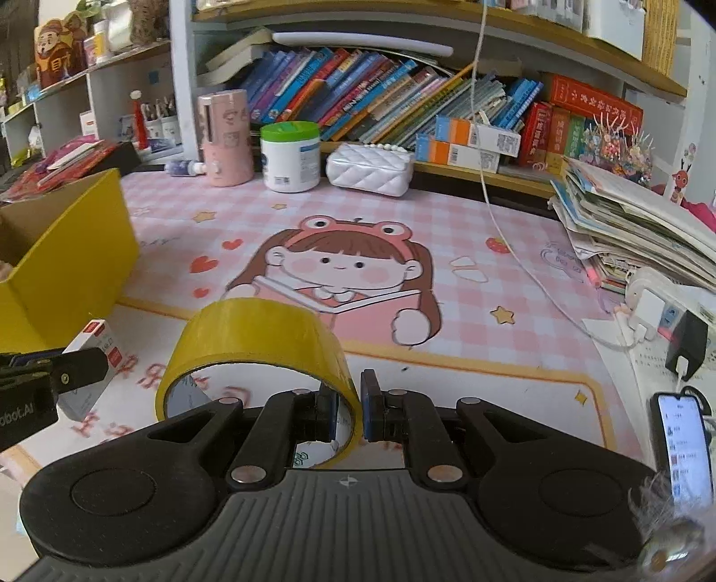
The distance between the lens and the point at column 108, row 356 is 15.8 cm.
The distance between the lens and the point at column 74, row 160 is 55.3 cm.
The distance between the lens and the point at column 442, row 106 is 50.3 cm.
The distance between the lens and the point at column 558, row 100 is 44.3 cm.
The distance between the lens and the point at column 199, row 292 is 31.5 cm.
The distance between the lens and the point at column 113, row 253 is 30.0 cm.
